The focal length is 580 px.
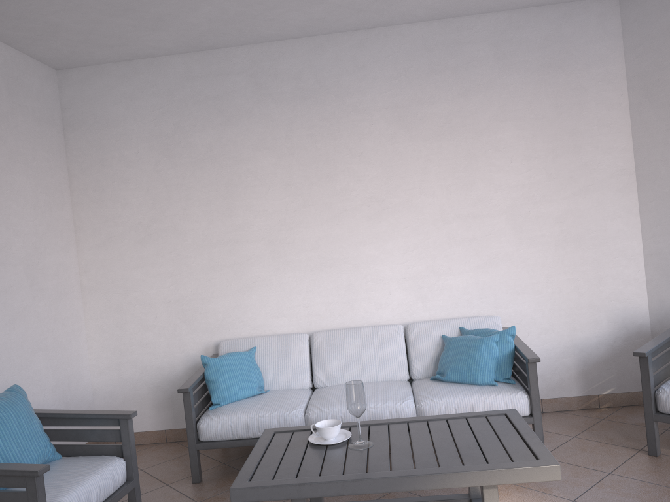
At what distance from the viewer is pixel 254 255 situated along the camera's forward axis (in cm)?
432

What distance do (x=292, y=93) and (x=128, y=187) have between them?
1.42 metres

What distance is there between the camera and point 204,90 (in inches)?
170

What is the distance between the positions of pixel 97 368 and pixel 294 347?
1579mm

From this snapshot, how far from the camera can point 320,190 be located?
168 inches

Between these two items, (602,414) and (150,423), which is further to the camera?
(150,423)

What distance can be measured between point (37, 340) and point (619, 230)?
4.05 m

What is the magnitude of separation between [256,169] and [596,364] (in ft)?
9.31

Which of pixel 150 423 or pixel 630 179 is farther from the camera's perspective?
pixel 150 423

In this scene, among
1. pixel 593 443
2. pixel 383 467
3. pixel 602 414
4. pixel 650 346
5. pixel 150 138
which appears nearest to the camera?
pixel 383 467

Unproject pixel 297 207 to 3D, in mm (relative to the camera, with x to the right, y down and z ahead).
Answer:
(-278, -322, 4288)

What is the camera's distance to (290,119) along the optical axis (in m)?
4.27

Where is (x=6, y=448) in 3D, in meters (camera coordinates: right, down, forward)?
(-1.53, 0.92, 2.70)

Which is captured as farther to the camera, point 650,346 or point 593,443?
point 593,443

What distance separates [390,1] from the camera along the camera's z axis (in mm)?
3764

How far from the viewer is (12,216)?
3.68m

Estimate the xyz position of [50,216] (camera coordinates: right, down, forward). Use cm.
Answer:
(-202, -25, 412)

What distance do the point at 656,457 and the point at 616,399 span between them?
0.94 meters

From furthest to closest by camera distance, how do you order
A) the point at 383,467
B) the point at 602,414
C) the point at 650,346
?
the point at 602,414 > the point at 650,346 > the point at 383,467

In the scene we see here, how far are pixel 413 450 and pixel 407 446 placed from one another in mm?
63

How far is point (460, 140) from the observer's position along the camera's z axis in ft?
13.7

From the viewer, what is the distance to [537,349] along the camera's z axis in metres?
4.18

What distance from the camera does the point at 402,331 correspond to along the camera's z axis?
4.06 m
